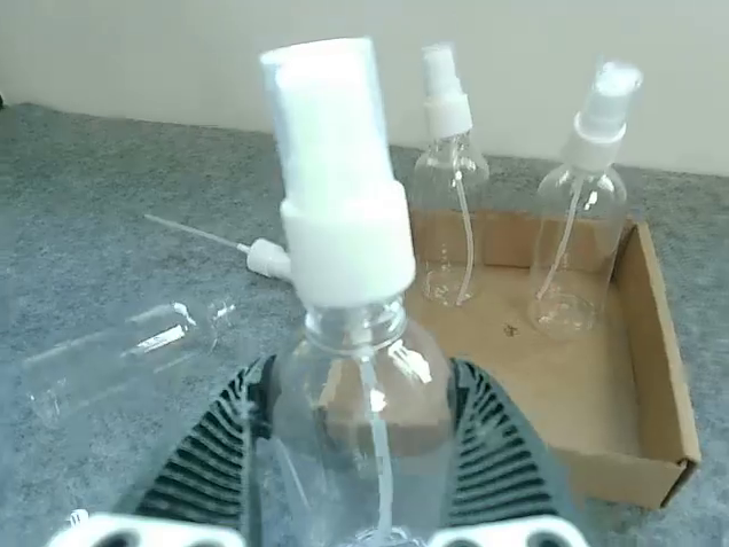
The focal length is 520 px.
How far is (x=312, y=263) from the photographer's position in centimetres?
8.4

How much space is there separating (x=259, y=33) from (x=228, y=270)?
235mm

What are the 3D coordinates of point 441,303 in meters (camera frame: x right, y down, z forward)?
(0.048, 0.018, 0.319)

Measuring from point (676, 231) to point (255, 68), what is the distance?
15.12 inches

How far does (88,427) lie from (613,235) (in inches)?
11.39

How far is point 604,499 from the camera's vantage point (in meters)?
0.220

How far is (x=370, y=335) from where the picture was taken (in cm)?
9.3

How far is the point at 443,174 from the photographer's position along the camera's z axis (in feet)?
0.883

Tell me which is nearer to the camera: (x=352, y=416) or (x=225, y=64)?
(x=352, y=416)

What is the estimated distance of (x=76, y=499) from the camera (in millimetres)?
251

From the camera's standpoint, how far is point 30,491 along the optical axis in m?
0.257

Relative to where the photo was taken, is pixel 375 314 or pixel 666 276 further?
pixel 666 276

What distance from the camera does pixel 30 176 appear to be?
50.8cm

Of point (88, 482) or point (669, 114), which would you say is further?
point (669, 114)

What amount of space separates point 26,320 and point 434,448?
341 millimetres

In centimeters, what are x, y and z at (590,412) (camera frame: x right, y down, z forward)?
(11.1, 6.8, 25.2)

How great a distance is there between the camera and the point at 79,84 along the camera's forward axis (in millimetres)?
592

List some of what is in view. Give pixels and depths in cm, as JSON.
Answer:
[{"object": "bottle", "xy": [354, 330], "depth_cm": 9.1}]
